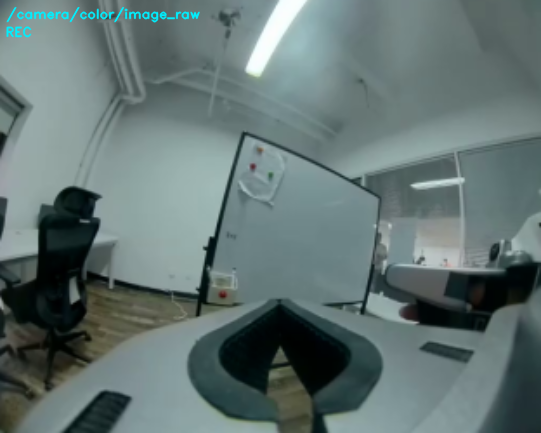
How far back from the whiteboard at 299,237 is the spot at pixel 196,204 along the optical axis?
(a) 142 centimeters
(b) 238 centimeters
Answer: a
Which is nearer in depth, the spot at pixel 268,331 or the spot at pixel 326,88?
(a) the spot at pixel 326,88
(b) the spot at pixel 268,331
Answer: b
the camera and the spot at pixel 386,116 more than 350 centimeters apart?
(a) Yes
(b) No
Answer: b
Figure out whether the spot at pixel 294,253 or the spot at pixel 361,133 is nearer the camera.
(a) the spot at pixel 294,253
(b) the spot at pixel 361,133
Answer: a
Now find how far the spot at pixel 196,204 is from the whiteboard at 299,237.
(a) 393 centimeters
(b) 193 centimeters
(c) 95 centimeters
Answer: b
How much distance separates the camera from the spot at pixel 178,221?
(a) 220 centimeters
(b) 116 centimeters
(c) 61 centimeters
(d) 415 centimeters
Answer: a
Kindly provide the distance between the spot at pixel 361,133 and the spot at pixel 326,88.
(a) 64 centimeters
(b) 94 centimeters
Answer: b
